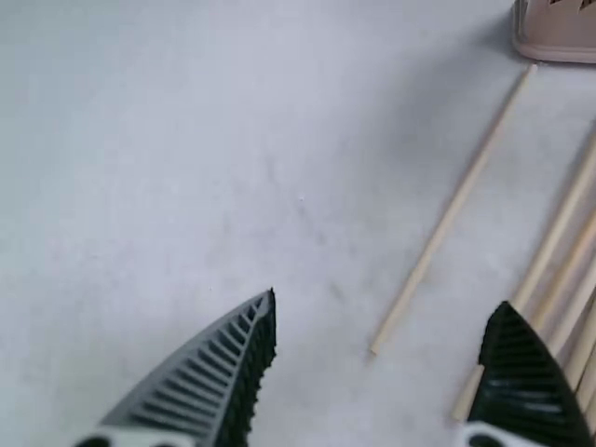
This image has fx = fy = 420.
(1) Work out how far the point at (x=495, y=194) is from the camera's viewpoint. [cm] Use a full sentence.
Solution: The distance from the camera to the point at (x=495, y=194) is 21.8 centimetres.
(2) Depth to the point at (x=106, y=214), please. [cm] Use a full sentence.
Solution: Along the camera's viewing axis, the point at (x=106, y=214) is 26.8 centimetres out.
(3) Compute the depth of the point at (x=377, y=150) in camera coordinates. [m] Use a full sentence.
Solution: Relative to the camera, the point at (x=377, y=150) sits at a depth of 0.249 metres.
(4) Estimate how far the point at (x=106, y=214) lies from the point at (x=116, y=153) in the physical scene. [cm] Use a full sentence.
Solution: The segment joining the point at (x=116, y=153) and the point at (x=106, y=214) has a length of 5.1 centimetres.
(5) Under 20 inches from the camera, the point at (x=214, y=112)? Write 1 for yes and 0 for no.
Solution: 1
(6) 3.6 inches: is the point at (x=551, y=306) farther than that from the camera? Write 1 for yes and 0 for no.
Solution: 1
